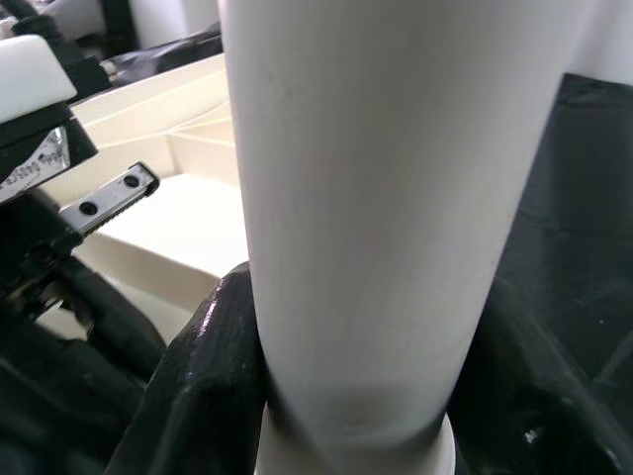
The surface at 509,323 is at a depth of 61 millimeters.
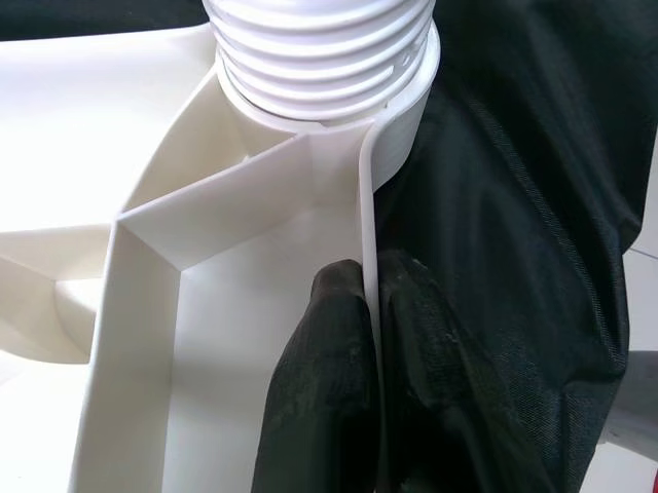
The surface at 434,140 is at a depth of 151 millimeters.
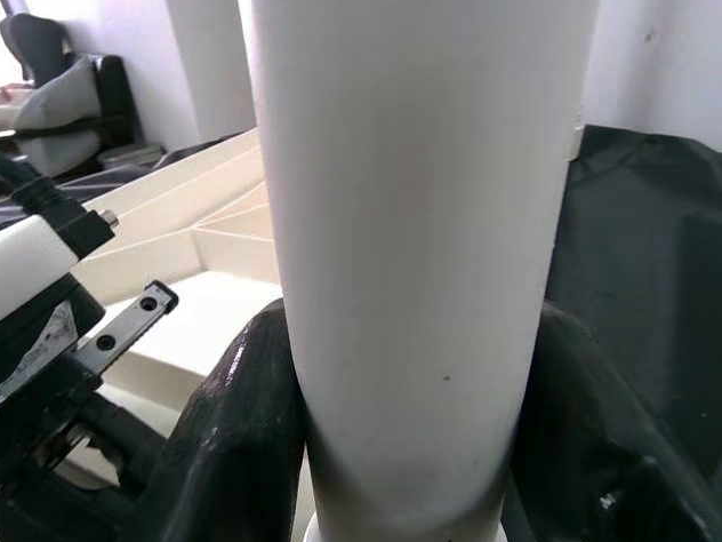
The surface at 26,248 is at a depth of 112 millimeters.
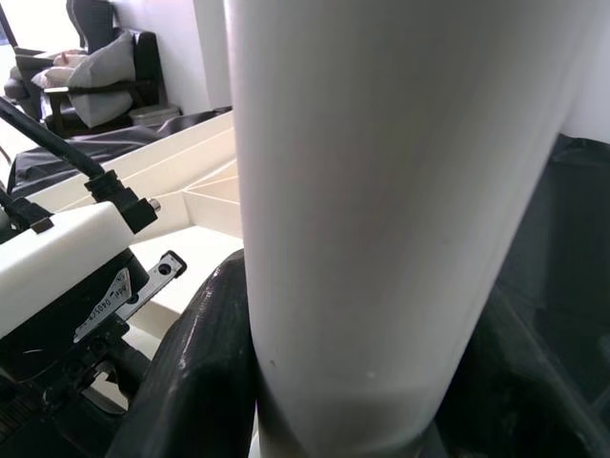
The surface at 131,239 is at a depth of 123 millimeters.
